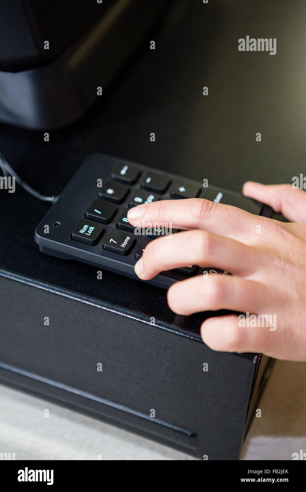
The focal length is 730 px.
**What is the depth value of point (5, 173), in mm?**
456 mm.

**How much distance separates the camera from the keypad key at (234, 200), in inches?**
Roughly 16.6 in.

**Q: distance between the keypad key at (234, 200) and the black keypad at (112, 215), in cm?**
Just about 7.3 cm.

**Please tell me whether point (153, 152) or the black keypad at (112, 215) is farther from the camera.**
Point (153, 152), it's more distant.

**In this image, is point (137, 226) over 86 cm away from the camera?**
No.

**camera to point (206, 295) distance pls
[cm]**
35.2 cm, roughly.

